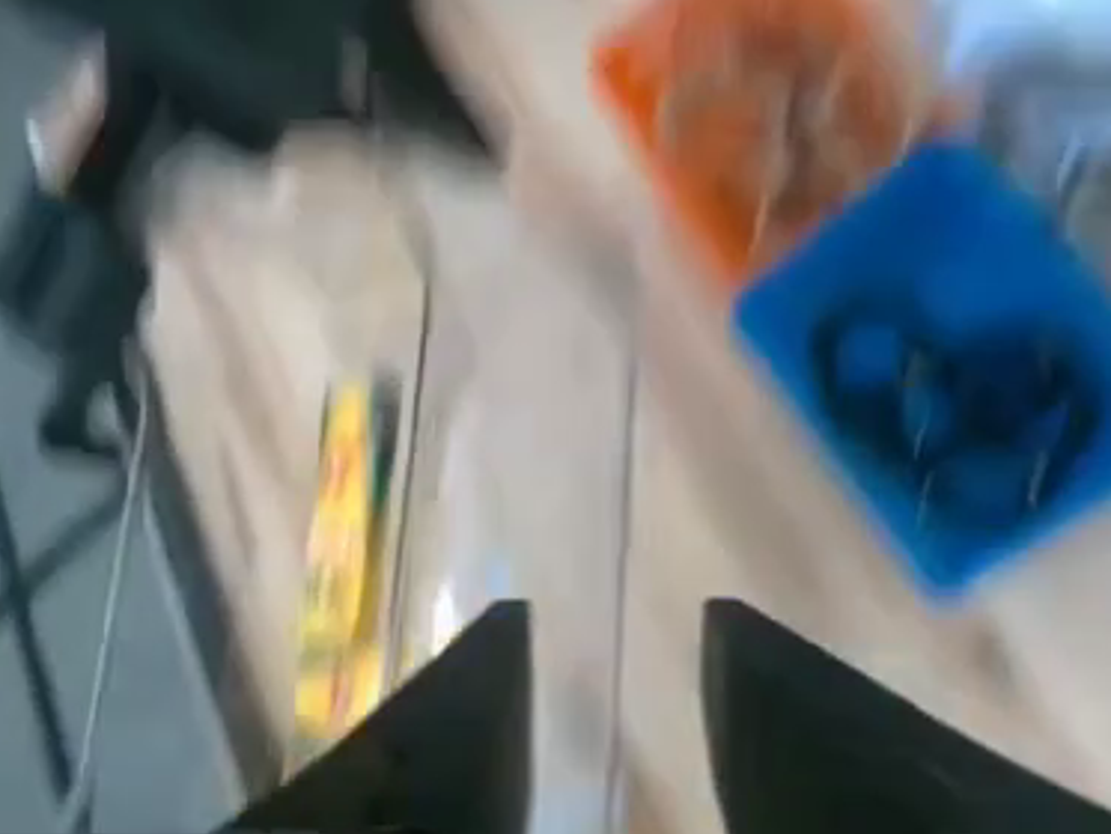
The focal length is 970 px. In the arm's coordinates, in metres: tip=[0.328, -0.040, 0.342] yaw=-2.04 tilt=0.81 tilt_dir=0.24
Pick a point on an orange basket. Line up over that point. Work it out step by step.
Orange basket: at (755, 75)
Going straight down, the gripper lands at: (1056, 687)
Gap right in the image ≈ -0.094 m
Gap up in the image ≈ 0.294 m
Image right, in the arm's axes = (cos(yaw), sin(yaw)) = (cos(-2.04), sin(-2.04)) = (-0.452, -0.892)
Image up, in the arm's axes = (-sin(yaw), cos(yaw)) = (0.892, -0.452)
Move = gap right × image right + gap up × image up = -0.094 × (-0.452, -0.892) + 0.294 × (0.892, -0.452) = (0.305, -0.049) m
New position = tip + move = (0.328, -0.040) + (0.305, -0.049) = (0.633, -0.089) m
Length of the move = √(0.305² + (-0.049)²) = 0.309 m
Already lined up (within 0.02 m)? 0.309 ≥ 0.02, so no
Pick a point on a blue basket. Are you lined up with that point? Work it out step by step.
Blue basket: at (945, 251)
Going straight down, the gripper lands at: (1056, 687)
Gap right in the image ≈ -0.021 m
Gap up in the image ≈ 0.191 m
Image right, in the arm's axes = (cos(yaw), sin(yaw)) = (cos(-2.04), sin(-2.04)) = (-0.452, -0.892)
Image up, in the arm's axes = (-sin(yaw), cos(yaw)) = (0.892, -0.452)
Move = gap right × image right + gap up × image up = -0.021 × (-0.452, -0.892) + 0.191 × (0.892, -0.452) = (0.180, -0.068) m
New position = tip + move = (0.328, -0.040) + (0.180, -0.068) = (0.508, -0.108) m
Length of the move = √(0.180² + (-0.068)²) = 0.192 m
Lined up (within 0.02 m)? 0.192 ≥ 0.02, so no
